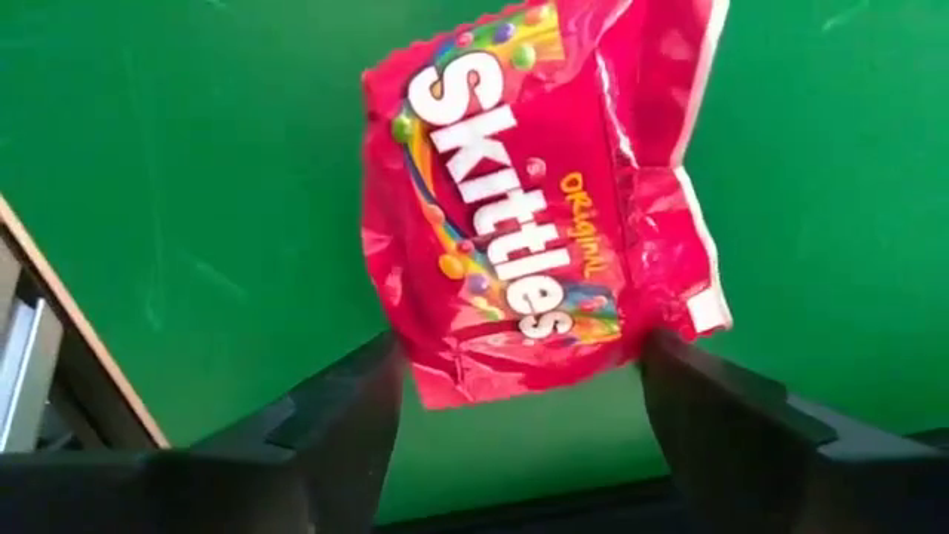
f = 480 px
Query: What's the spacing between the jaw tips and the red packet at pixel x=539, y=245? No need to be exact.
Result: 0.04 meters away.
